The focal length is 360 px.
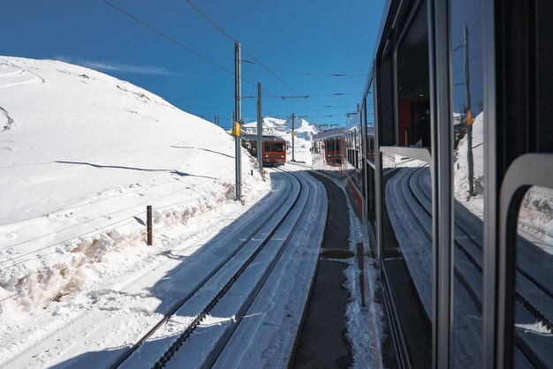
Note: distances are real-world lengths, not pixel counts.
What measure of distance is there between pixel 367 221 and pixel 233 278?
298cm

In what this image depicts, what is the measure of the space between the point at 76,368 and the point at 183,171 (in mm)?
11811

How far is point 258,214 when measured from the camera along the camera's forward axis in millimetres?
12914

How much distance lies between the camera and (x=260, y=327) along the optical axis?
15.7 feet

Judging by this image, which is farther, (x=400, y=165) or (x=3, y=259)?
(x=3, y=259)

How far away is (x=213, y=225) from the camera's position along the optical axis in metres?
11.3

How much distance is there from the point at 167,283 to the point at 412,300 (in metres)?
4.53

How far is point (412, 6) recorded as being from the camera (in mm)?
2709

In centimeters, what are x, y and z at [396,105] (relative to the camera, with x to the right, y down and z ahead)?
(141, -93, 429)

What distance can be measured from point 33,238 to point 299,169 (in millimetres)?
29011

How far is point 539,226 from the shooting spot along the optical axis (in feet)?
3.18

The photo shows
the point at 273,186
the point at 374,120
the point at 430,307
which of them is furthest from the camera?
the point at 273,186

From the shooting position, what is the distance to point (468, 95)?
141 cm

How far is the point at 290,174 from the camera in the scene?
2894cm

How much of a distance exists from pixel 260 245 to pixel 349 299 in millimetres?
3388

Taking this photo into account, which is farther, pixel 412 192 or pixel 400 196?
pixel 400 196

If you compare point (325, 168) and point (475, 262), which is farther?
point (325, 168)

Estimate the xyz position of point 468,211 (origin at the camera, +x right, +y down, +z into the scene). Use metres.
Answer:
(0.77, 0.11, 1.46)

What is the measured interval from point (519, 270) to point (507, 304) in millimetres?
118

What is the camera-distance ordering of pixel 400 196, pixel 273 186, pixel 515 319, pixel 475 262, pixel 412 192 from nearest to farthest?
pixel 515 319 < pixel 475 262 < pixel 412 192 < pixel 400 196 < pixel 273 186

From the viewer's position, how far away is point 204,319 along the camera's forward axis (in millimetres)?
4961

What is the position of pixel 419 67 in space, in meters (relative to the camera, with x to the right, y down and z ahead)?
(1.38, -1.13, 3.51)

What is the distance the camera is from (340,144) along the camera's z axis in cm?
1838
